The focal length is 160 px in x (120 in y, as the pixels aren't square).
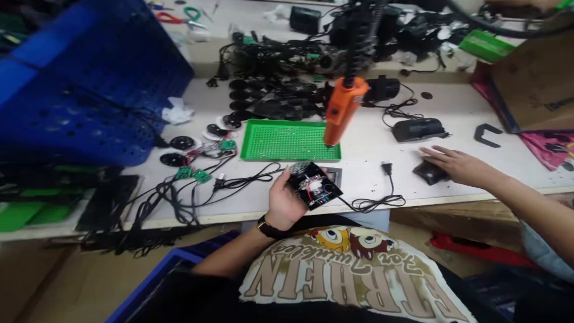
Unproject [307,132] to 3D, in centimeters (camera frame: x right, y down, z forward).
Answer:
(5.9, -10.9, 44.8)

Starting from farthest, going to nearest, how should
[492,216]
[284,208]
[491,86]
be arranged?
[491,86] > [492,216] > [284,208]

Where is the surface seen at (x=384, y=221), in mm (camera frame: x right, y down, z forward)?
(288, 240, 424)

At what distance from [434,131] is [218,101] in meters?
0.63

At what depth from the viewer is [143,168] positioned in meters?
0.47

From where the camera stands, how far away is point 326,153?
0.42m

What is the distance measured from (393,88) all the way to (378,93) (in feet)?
0.21

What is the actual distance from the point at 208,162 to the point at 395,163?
0.49 meters

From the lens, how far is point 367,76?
522 mm

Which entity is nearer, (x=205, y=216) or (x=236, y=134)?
(x=205, y=216)

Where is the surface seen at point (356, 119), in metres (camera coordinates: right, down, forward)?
(0.212, -0.171, 0.453)

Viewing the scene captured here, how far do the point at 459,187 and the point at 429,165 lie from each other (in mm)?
118

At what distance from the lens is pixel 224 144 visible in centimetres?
46.1

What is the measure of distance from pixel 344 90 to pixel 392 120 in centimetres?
41.0

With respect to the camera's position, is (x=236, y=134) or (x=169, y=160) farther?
(x=236, y=134)

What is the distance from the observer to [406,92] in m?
0.46

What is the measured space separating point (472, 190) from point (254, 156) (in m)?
0.60

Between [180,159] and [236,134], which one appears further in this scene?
[236,134]

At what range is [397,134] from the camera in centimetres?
40.2

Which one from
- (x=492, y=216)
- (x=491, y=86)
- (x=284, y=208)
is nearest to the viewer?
(x=284, y=208)

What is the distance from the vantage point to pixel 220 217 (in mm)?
400

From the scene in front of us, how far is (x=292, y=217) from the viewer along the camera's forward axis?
295 millimetres

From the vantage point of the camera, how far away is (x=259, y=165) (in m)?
0.52
